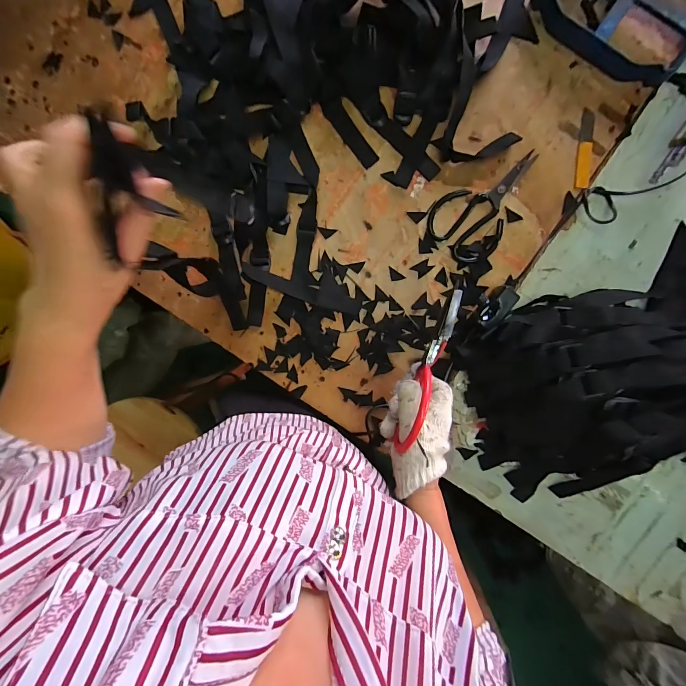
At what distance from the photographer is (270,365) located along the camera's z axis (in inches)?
21.82

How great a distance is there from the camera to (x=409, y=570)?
234 millimetres

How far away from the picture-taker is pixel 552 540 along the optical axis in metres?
0.55

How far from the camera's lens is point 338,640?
0.17 meters

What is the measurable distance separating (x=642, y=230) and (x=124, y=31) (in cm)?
84.5

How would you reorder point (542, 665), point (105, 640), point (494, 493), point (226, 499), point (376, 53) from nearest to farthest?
point (105, 640) → point (226, 499) → point (376, 53) → point (494, 493) → point (542, 665)

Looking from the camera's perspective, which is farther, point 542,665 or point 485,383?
point 542,665

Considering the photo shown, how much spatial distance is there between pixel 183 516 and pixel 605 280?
1.993 feet

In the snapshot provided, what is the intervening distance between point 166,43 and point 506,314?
0.66 metres

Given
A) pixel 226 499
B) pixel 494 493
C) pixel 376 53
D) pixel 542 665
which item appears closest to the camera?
pixel 226 499

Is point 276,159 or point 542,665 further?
point 542,665

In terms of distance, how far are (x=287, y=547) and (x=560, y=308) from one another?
1.461 ft

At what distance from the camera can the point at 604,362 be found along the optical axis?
0.40 meters

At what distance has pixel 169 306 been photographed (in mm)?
559

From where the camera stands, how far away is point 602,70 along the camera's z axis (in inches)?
18.81

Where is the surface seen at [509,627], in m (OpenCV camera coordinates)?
(0.665, 1.137, 1.354)

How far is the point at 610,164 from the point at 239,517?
646 millimetres

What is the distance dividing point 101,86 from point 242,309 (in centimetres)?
42.8

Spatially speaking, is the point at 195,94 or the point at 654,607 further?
the point at 654,607

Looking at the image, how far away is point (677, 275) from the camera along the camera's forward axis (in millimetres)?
485

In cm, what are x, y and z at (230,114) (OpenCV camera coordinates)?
(-17.2, -34.9, 51.7)

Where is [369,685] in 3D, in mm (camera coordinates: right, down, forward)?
(12, 161, 159)

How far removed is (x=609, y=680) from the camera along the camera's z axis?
35.12 inches
